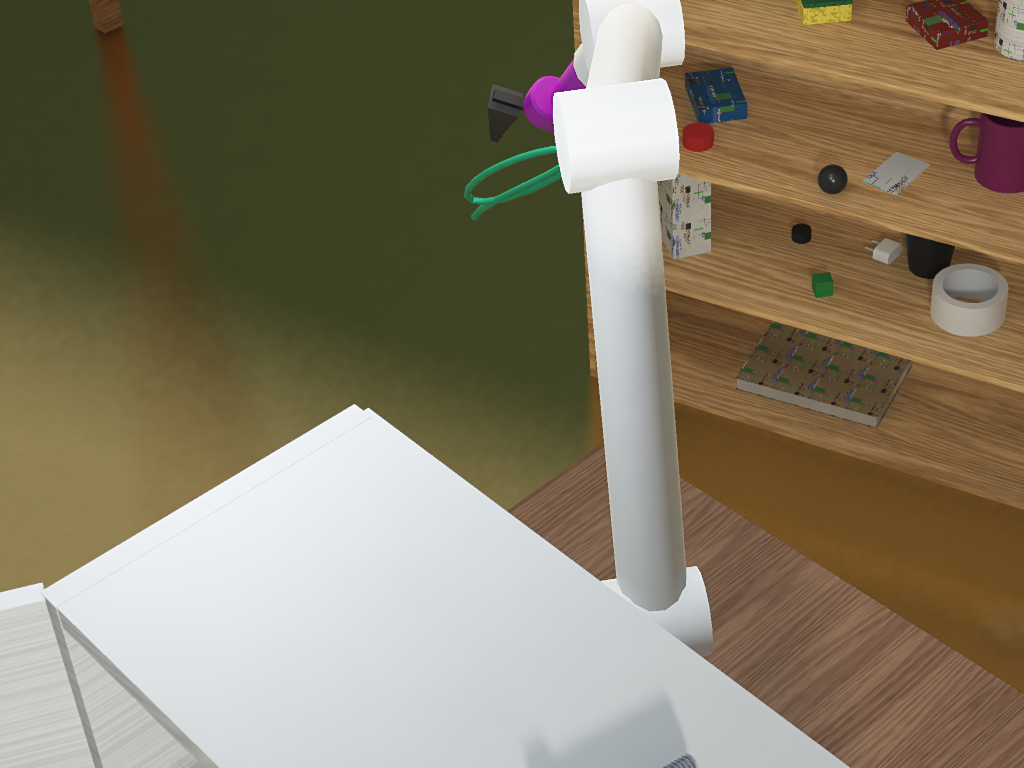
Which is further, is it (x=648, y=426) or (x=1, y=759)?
(x=648, y=426)

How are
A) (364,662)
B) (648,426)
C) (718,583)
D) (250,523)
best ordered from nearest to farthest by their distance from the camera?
(364,662), (250,523), (648,426), (718,583)

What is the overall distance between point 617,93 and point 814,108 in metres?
1.562

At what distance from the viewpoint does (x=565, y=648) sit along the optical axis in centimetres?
92.8

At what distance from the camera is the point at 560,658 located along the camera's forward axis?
924 millimetres

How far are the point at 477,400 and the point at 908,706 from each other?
4.817 ft

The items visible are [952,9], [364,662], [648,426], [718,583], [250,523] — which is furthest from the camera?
[952,9]

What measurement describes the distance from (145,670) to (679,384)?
220.4 centimetres

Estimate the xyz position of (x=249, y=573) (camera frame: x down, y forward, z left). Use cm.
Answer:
(9.0, 97.7, 12.4)

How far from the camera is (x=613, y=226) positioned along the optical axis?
1406mm

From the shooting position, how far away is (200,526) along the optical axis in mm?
1004

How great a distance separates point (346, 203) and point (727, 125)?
0.875 m

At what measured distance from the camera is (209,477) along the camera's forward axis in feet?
9.892

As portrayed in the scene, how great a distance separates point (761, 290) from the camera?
114.98 inches

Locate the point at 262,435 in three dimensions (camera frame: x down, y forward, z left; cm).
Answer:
(7.7, 307.9, 37.3)

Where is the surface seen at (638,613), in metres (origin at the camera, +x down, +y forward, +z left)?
(0.105, 0.942, -0.058)

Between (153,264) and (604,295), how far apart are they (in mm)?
2102

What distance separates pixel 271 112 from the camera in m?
3.757

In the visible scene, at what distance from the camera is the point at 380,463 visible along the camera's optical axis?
3.380ft

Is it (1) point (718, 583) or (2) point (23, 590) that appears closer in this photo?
(2) point (23, 590)

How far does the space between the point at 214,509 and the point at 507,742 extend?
211mm

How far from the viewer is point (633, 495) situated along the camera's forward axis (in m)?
1.495

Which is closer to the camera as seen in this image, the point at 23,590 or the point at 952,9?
the point at 23,590
